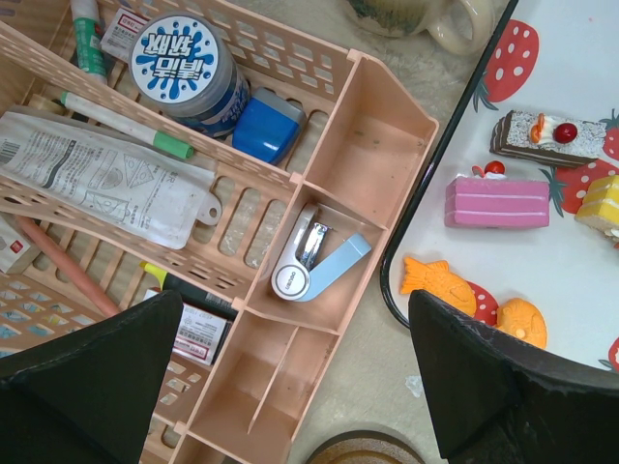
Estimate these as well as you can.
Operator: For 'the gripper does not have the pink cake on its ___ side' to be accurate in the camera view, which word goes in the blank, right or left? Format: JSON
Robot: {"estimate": "left"}
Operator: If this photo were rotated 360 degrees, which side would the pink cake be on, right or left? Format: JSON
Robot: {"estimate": "right"}
